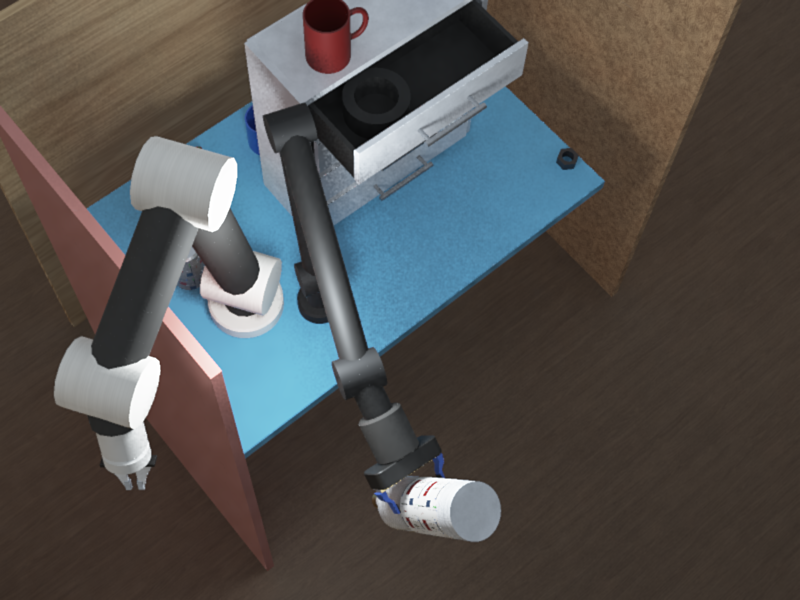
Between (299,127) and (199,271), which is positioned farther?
(199,271)

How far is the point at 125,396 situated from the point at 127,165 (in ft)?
3.818

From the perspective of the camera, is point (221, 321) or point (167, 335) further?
point (221, 321)

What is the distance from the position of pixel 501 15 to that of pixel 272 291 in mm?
1005

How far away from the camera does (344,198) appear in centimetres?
231.8

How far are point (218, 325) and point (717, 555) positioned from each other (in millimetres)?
1413

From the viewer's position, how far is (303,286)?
2174 millimetres

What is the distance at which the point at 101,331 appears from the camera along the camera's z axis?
174.1 centimetres

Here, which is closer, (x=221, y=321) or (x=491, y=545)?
(x=221, y=321)

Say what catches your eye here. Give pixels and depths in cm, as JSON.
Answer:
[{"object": "mug", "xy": [330, 45], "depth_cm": 193.7}]

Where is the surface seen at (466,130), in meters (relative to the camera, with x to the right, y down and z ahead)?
(0.134, -0.343, 2.459)

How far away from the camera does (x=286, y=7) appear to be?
2746 mm

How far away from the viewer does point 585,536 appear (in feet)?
9.691

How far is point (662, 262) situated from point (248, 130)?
4.472 feet

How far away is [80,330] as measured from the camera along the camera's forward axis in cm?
315.3

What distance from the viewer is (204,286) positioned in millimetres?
2175

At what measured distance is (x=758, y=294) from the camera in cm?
325.5

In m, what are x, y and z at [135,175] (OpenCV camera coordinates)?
(-0.364, -0.171, 1.675)
